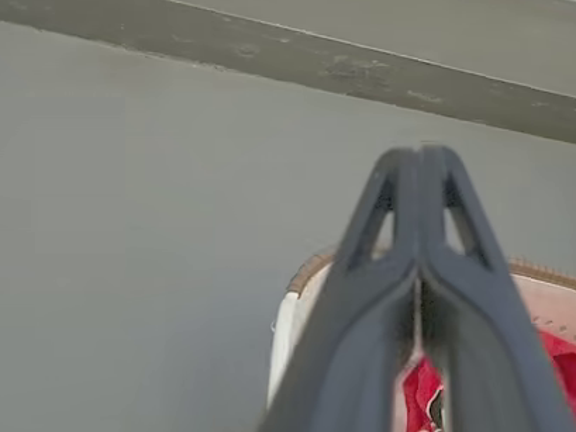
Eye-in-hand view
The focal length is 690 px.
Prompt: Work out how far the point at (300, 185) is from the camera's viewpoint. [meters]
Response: 0.727 m

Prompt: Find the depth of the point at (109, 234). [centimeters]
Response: 64.2 cm

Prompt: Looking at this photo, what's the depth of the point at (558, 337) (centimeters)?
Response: 55.6 cm

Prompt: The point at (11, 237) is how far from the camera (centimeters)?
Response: 62.1 cm

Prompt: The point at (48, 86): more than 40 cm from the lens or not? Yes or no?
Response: yes

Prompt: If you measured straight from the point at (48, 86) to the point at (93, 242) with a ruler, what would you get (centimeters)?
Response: 20.2 cm

